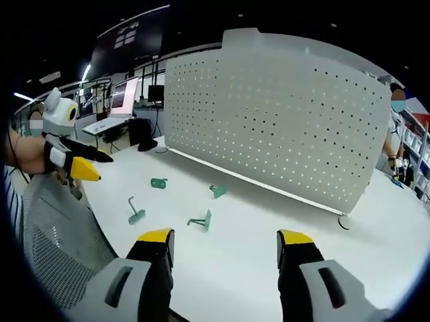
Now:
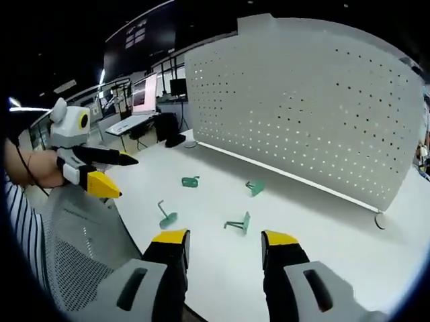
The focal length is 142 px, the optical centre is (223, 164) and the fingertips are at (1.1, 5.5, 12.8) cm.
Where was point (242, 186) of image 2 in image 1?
[205, 189]
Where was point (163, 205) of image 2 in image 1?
[133, 202]
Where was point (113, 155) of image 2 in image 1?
[91, 151]
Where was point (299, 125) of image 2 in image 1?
[272, 137]
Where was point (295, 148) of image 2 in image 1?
[266, 158]
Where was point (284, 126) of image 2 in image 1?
[257, 138]
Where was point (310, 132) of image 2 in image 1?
[282, 144]
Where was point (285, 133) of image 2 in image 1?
[257, 144]
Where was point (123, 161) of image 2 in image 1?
[99, 158]
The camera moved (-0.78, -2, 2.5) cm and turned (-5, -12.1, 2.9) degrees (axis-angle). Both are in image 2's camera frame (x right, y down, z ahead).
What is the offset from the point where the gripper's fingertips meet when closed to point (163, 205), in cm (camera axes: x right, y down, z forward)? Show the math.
In image 1: (133, 202)
Lens distortion: too large to triangulate
Estimated depth ≈ 29.5 cm
Right of the camera ≈ -13.6 cm
Down from the camera ≈ 9.3 cm
Offset = (right, down, depth) − fingertips = (-13.6, 9.3, 29.5) − (1.1, 5.5, 12.8) = (-14.7, 3.8, 16.7) cm
Between the fingers? no
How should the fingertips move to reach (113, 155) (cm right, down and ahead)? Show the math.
In image 1: (91, 151)
Lens distortion: too large to triangulate
Estimated depth ≈ 21.4 cm
Right of the camera ≈ -21.3 cm
Down from the camera ≈ -1.8 cm
Offset = (right, down, depth) − fingertips = (-21.3, -1.8, 21.4) − (1.1, 5.5, 12.8) = (-22.4, -7.3, 8.6) cm
Between the fingers? no
